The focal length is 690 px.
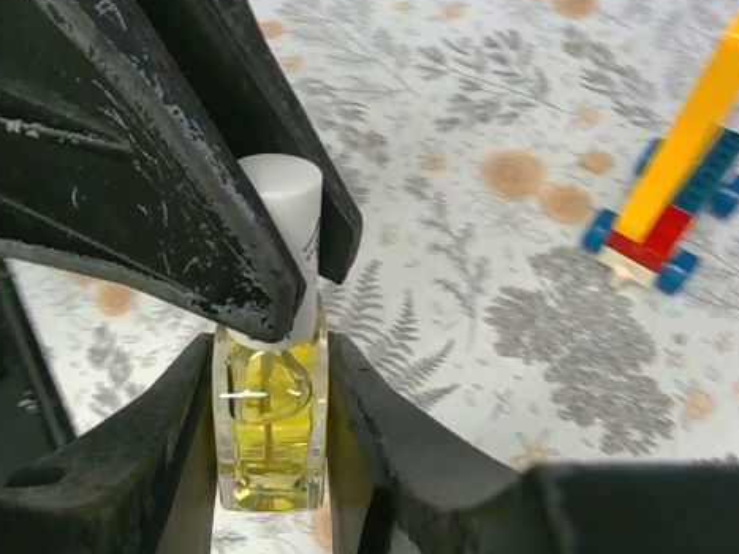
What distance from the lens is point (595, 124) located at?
19.28 inches

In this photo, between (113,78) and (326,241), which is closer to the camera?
(113,78)

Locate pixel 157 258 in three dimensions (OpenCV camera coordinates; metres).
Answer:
(-0.034, -0.003, 0.105)

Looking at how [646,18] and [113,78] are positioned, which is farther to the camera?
[646,18]

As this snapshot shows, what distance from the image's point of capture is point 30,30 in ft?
0.311

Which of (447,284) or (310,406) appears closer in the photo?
(310,406)

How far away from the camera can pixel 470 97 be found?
19.99 inches

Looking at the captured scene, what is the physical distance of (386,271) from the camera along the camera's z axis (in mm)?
454

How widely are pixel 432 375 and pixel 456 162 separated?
154mm

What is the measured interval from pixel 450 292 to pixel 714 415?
15.8cm

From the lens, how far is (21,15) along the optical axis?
9.4cm

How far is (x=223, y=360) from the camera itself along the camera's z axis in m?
0.115

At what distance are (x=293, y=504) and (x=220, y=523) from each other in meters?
0.300

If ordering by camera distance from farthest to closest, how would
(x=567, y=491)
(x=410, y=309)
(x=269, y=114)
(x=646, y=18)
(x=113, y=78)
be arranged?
(x=646, y=18) → (x=410, y=309) → (x=269, y=114) → (x=113, y=78) → (x=567, y=491)

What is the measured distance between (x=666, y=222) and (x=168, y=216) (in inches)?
14.10

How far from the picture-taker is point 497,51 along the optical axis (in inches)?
20.62

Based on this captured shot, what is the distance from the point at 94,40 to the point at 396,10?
50.1 centimetres

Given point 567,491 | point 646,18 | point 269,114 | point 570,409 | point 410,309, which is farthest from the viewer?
point 646,18

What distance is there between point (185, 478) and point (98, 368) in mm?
389

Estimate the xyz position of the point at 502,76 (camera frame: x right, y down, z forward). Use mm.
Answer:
(95, -146, 514)

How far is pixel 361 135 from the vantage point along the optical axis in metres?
0.502

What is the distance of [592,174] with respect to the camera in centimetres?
47.4

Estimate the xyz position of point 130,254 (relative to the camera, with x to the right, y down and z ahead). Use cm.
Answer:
(-3.9, -0.4, 10.7)
